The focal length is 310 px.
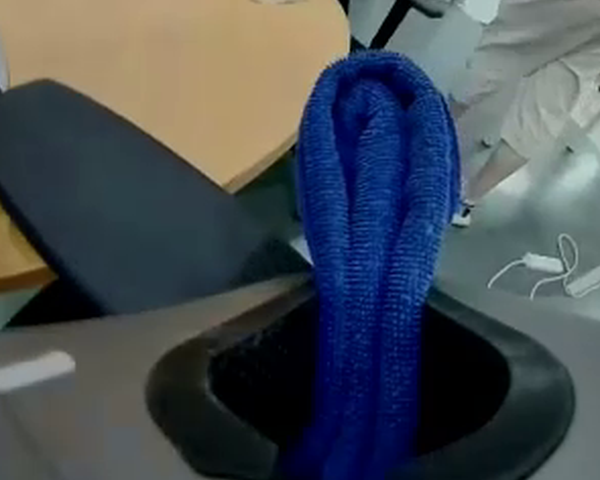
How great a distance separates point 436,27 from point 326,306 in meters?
3.289

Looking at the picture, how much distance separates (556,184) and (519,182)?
13.69 inches

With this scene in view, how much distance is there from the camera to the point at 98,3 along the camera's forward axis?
1.098 ft

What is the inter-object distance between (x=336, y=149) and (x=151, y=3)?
1.522ft

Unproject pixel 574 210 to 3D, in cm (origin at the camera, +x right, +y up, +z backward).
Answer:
(157.2, 4.1, -139.5)

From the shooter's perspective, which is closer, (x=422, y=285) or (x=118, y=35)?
(x=422, y=285)

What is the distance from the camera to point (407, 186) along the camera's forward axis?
92 millimetres

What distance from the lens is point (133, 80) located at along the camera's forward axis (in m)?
0.284

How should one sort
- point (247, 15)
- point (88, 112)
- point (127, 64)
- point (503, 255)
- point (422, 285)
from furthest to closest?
point (503, 255)
point (247, 15)
point (127, 64)
point (88, 112)
point (422, 285)

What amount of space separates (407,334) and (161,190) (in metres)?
0.137

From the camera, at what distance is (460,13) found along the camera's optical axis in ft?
9.126

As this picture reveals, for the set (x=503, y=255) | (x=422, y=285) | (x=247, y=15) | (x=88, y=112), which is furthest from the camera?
(x=503, y=255)

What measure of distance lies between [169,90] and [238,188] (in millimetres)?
134

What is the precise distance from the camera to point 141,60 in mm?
300

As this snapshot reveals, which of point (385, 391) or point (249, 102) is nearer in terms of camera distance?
point (385, 391)

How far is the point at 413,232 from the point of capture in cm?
8.9

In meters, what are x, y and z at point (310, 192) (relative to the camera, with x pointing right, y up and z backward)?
(0.003, 0.015, -0.102)

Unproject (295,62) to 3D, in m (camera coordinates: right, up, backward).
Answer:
(-0.013, 0.222, -0.349)

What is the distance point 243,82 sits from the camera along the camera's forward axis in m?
0.314

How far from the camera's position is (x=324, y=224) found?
100 mm

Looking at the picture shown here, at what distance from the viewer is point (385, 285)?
91 mm

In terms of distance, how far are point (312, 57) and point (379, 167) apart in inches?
13.46

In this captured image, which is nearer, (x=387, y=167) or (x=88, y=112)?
(x=387, y=167)
